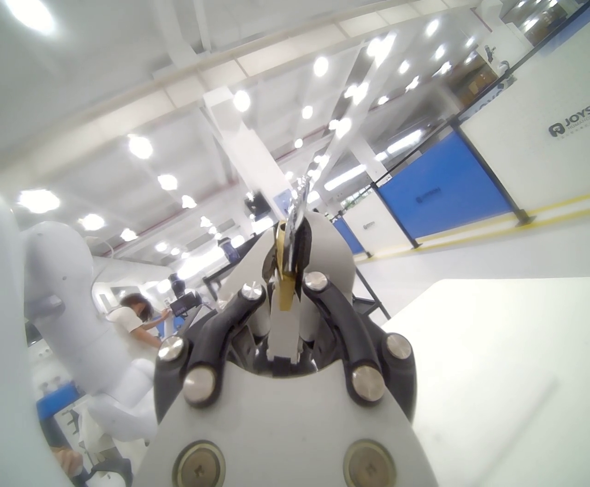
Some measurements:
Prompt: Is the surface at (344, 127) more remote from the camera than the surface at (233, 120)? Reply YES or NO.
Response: YES

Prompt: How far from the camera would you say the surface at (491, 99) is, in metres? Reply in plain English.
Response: The range from the camera to the surface at (491, 99) is 1.60 meters.

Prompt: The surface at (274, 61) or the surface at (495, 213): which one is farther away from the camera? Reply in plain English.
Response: Checking the surface at (274, 61) against the surface at (495, 213), the farther from the camera turns out to be the surface at (274, 61).

